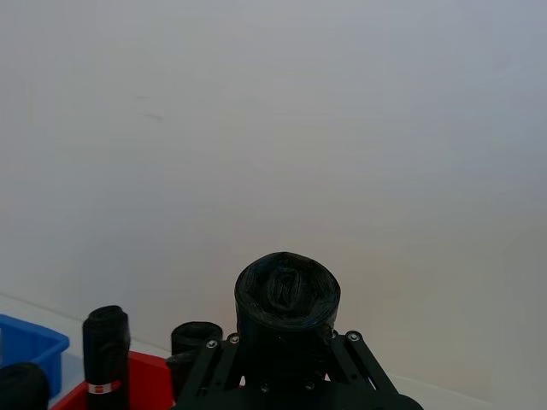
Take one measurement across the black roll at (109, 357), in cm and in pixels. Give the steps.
Actual span ≈ 3.8 cm
Endpoints: (84, 357), (127, 357)
Apparent span = 127 − 84 = 43 px
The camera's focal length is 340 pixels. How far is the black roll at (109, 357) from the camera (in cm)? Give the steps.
Distance = focal length × actual span ÷ apparent span = 340 × 3.8 ÷ 43 = 30.0 cm
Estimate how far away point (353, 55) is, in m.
0.357
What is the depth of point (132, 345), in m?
0.521
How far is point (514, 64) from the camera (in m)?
0.314
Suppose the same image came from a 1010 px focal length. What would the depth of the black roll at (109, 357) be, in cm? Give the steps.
Distance = focal length × actual span ÷ apparent span = 1010 × 3.8 ÷ 43 = 89.3 cm
